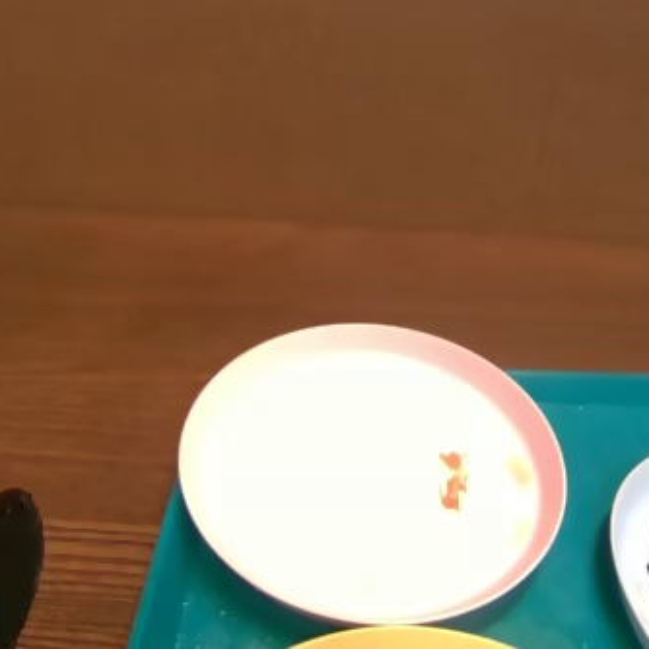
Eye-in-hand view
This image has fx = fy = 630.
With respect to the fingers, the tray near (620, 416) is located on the right.
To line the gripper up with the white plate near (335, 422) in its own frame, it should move 7 millimeters left and 141 millimeters down.
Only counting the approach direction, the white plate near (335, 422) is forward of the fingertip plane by 213 millimeters.
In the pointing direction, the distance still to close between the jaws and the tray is 243 millimeters.
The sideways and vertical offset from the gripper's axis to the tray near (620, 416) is 166 millimeters right and 160 millimeters down.
